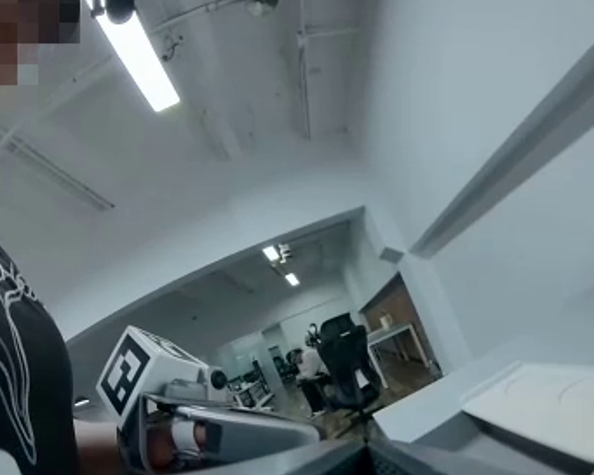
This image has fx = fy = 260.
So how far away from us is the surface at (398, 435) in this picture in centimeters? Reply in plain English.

I'd say 40 cm.

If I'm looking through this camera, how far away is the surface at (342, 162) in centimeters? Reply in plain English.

I'd say 267 cm.

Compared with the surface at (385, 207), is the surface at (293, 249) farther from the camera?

yes

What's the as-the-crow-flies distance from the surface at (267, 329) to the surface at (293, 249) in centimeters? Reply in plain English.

That's roughly 153 cm.

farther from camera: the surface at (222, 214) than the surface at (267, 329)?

no

